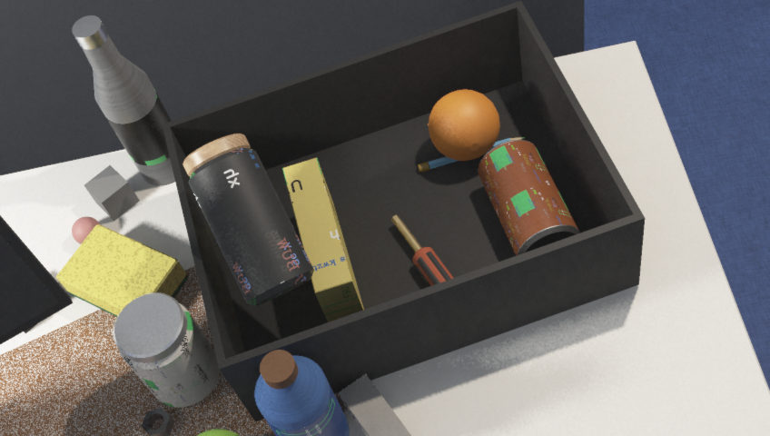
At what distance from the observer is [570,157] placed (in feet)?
3.51

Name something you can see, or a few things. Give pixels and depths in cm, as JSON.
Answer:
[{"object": "nut", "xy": [153, 418], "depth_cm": 100.2}]

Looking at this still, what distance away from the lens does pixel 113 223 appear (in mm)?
1158

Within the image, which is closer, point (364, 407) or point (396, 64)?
point (364, 407)

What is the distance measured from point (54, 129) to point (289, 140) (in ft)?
2.03

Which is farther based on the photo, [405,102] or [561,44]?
[561,44]

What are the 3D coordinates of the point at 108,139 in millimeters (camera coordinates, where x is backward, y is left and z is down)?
(-1627, 442, -126)

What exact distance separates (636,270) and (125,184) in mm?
563

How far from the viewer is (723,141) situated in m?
1.84

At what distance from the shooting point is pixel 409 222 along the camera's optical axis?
42.77 inches

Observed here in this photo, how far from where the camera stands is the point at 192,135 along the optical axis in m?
1.08

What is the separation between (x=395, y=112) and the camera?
1147 mm

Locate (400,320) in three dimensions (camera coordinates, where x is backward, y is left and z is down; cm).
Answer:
(-92.0, -1.4, 9.2)

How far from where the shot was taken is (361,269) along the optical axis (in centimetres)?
106.4

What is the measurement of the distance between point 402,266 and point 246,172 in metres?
0.21

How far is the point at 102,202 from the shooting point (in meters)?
1.13

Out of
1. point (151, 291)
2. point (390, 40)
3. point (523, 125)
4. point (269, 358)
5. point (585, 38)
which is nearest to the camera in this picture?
point (269, 358)

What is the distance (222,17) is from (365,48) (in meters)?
0.22
